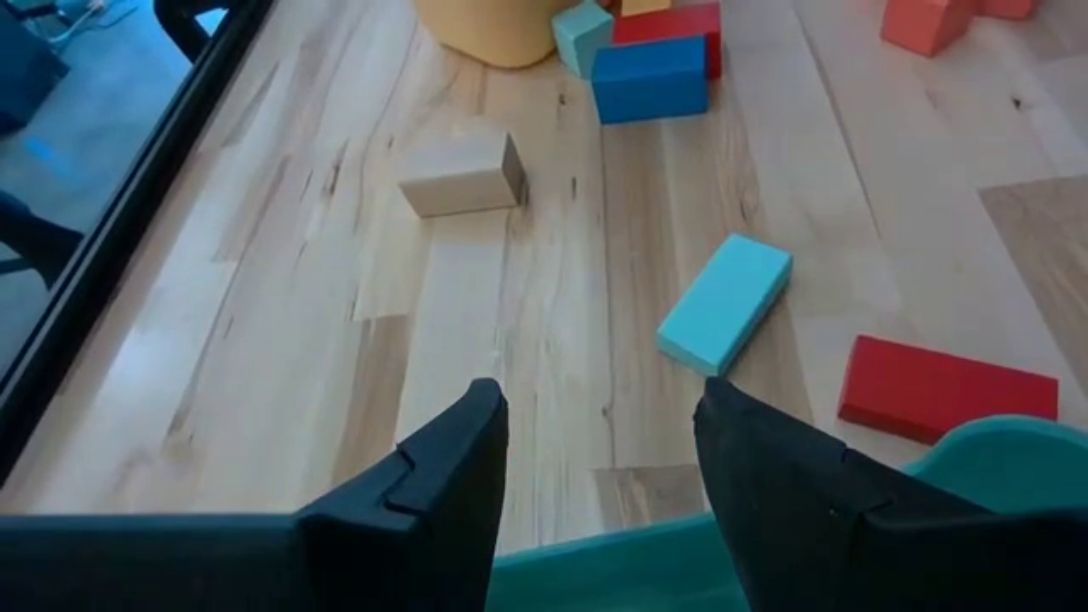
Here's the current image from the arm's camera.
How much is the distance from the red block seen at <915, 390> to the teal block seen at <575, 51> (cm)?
25
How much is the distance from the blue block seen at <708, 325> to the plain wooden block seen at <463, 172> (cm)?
15
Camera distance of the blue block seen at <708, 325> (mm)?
220
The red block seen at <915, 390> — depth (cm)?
19
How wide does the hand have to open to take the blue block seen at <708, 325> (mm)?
30
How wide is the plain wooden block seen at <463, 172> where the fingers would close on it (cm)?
4
